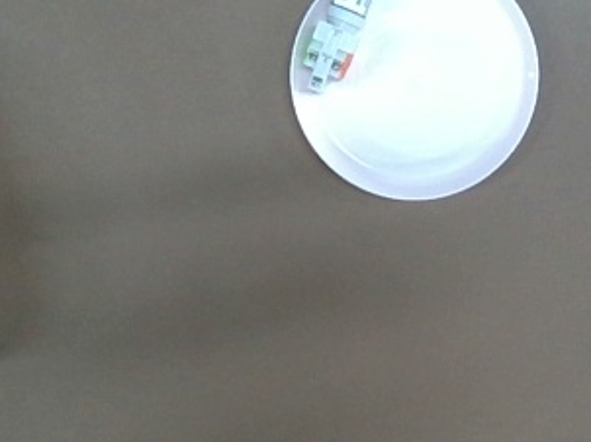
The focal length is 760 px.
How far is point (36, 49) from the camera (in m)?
0.577
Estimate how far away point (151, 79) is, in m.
0.581
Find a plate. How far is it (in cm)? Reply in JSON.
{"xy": [429, 110], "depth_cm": 58.0}
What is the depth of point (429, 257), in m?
0.603
